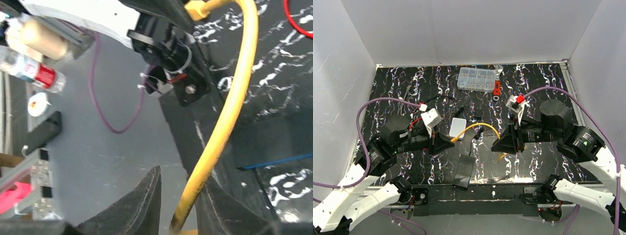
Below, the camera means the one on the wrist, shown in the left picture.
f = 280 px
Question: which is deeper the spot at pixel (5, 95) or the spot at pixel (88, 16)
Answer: the spot at pixel (5, 95)

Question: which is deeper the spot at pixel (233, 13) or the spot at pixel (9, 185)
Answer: the spot at pixel (9, 185)

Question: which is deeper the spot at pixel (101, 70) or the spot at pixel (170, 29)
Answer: the spot at pixel (101, 70)

